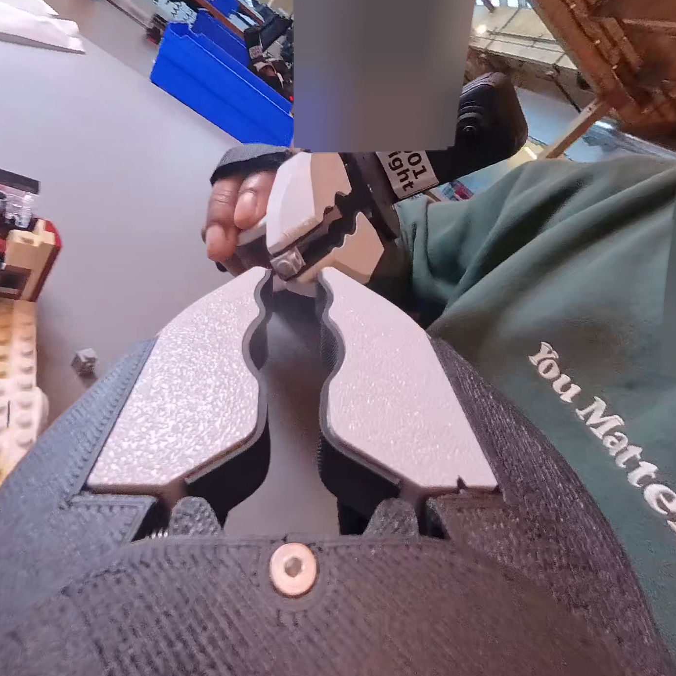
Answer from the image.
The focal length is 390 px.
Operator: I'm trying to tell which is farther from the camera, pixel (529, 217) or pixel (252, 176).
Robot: Pixel (529, 217), it's more distant.
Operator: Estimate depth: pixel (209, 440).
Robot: The depth is 7.0 cm.
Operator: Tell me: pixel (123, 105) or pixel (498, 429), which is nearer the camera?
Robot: Pixel (498, 429) is the nearer one.
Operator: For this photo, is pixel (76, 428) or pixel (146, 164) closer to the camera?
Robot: Pixel (76, 428) is nearer.
